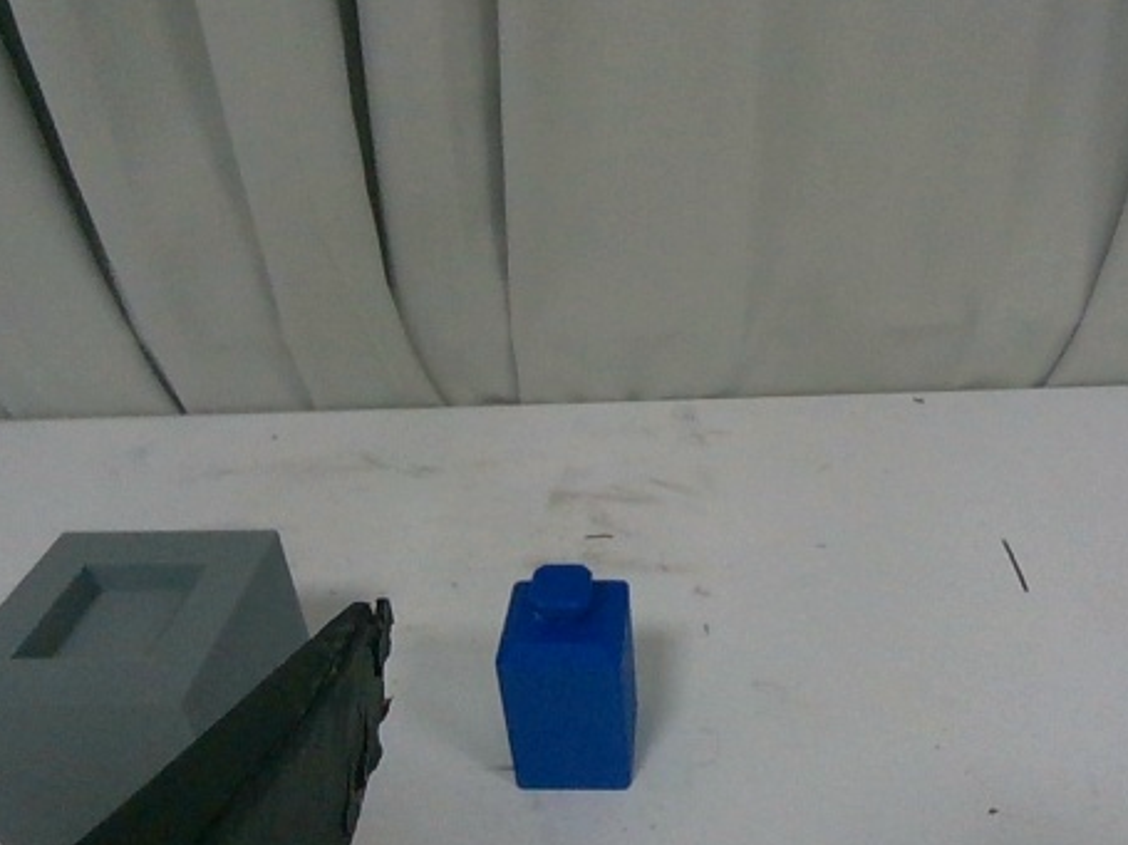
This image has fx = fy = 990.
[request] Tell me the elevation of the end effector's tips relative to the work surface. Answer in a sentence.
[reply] The fingertips are 10.3 in off the work surface.
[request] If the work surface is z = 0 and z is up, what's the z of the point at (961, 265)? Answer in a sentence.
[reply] Relative to the work surface, the height of the point at (961, 265) is 3.9 in.
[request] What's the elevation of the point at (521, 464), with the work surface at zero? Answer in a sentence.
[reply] Measured up from the work surface, the point at (521, 464) is at 0.0 in.
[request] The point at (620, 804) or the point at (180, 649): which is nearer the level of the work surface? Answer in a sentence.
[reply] The one that's lower is the point at (620, 804).
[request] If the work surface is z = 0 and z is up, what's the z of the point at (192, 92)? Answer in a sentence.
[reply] Measured up from the work surface, the point at (192, 92) is at 8.4 in.
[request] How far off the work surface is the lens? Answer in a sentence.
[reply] The lens's height over the work surface is 13.1 in.
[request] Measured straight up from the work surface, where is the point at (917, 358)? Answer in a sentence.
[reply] The point at (917, 358) is 1.2 in above the work surface.
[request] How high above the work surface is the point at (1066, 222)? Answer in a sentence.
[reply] The point at (1066, 222) is 5.0 in above the work surface.
